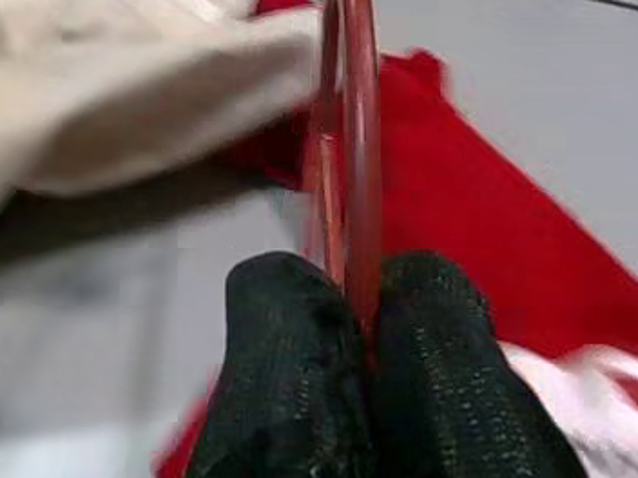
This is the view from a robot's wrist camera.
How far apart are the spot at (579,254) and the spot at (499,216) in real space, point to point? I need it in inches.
1.3 inches
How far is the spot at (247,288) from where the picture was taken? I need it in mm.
82 millimetres
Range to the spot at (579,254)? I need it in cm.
29.0 centimetres
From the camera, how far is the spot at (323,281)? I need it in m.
0.083 metres
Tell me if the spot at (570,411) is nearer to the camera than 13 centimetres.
no
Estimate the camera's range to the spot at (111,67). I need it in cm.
27.1 centimetres
